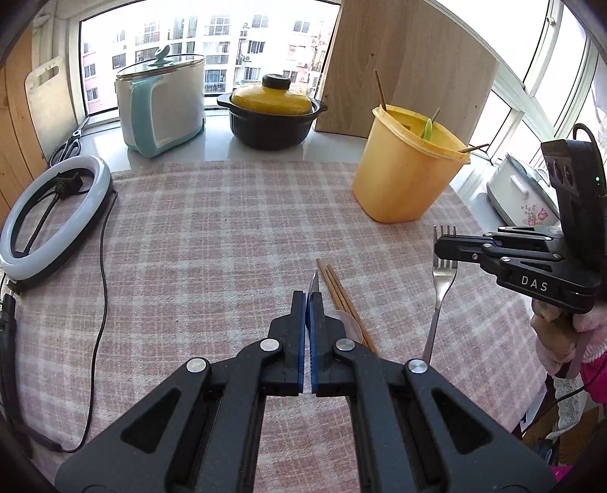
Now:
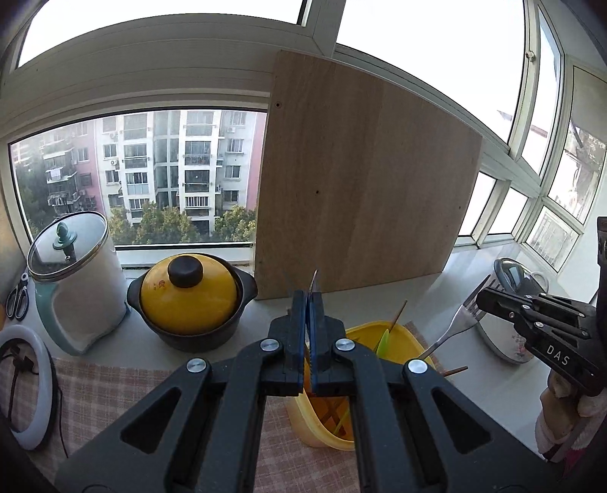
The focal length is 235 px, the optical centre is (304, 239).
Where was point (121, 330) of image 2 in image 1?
[193, 143]
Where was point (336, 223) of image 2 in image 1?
[383, 79]
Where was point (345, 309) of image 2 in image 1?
hidden
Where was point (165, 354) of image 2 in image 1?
[241, 152]
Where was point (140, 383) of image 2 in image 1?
[216, 168]
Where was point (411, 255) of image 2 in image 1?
hidden
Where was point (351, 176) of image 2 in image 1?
[395, 50]
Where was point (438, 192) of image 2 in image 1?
[458, 85]
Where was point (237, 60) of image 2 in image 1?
out of view
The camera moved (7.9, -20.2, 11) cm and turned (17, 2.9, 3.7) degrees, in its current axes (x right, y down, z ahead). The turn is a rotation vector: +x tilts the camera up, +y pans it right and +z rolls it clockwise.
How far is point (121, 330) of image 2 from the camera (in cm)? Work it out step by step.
Match in image 1: (193, 143)
Lens distortion: too large to triangulate
Estimated depth: about 27.7 cm
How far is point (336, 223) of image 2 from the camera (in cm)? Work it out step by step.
Match in image 1: (383, 79)
Lens distortion: too large to triangulate
Estimated depth: about 39.8 cm
